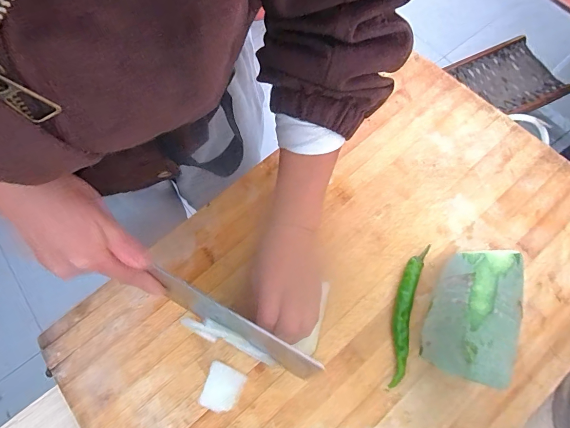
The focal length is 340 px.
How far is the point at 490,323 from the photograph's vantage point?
0.270 metres

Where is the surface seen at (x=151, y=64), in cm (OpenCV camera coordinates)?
(-6.2, -6.9, 15.8)

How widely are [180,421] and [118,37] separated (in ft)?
1.057

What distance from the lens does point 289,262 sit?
1.027 feet

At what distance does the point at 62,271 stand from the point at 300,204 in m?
0.200

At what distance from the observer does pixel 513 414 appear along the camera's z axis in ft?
1.031

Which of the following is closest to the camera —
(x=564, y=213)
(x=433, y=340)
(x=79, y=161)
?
(x=79, y=161)

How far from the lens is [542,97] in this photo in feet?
3.096

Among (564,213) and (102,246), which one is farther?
(564,213)

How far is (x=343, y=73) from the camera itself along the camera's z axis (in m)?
0.246

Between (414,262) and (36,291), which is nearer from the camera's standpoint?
(414,262)

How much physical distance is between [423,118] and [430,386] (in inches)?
11.57

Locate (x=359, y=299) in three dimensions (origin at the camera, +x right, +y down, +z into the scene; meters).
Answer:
(0.077, 0.089, 0.353)

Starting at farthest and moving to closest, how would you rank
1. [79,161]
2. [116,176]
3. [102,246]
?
[116,176] > [102,246] > [79,161]

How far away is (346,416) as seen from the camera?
0.314 m

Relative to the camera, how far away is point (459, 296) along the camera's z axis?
0.289 metres

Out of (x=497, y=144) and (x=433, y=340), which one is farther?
(x=497, y=144)

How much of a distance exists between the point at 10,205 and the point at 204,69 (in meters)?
0.187

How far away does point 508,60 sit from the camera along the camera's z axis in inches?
39.54

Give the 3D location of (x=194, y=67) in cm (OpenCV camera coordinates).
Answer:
(-4.4, -7.2, 16.7)

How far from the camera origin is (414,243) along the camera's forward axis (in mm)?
367

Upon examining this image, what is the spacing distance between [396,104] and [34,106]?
1.248 feet

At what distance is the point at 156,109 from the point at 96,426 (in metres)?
0.311
